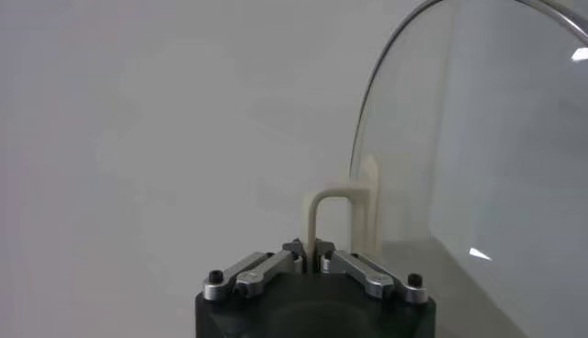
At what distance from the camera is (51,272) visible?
2.119ft

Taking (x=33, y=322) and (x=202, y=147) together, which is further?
(x=33, y=322)

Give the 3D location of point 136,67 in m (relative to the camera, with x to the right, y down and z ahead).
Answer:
(-0.305, -0.197, 0.574)

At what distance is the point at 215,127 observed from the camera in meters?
0.592

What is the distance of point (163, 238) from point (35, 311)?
0.348m

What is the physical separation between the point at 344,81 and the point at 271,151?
7.45 inches

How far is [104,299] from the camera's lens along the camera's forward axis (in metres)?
0.652

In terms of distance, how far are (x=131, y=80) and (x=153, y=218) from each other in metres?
0.276

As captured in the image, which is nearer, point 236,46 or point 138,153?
point 236,46

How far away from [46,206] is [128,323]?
304 mm

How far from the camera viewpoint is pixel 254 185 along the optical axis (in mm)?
602

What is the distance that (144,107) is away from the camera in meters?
0.592

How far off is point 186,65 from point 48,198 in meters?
0.400

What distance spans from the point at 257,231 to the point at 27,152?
1.612 ft

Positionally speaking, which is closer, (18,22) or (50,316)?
(18,22)

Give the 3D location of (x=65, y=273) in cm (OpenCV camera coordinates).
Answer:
(-49.6, 22.1, 64.5)

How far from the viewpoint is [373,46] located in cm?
53.9

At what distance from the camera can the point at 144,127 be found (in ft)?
1.966

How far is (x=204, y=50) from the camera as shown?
1.833 ft

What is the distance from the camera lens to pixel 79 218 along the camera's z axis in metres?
0.623

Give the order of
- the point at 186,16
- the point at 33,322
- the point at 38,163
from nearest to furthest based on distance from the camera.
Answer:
the point at 186,16 → the point at 38,163 → the point at 33,322

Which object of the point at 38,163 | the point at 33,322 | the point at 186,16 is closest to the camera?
the point at 186,16

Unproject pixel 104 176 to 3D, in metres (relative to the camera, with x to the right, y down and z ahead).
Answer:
(-0.391, 0.013, 0.613)
